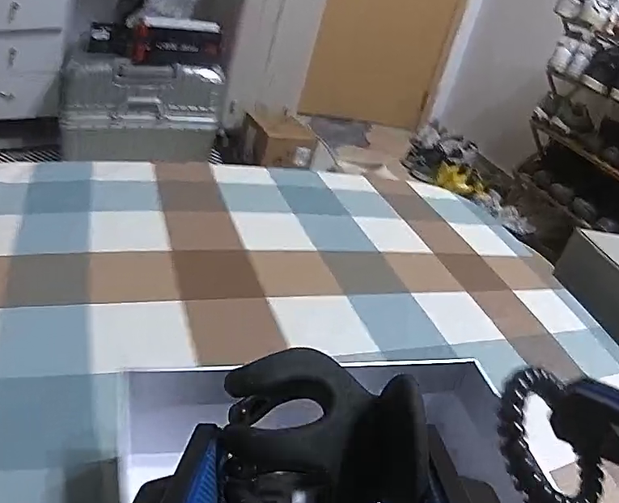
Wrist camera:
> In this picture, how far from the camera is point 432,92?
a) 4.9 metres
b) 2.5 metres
b
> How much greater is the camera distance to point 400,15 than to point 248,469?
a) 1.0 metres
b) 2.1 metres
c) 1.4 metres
b
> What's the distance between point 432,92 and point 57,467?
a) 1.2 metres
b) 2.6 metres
b
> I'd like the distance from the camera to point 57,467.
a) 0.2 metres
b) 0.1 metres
a
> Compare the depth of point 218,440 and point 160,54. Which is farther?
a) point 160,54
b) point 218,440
a
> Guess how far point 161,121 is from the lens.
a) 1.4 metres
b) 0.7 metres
a
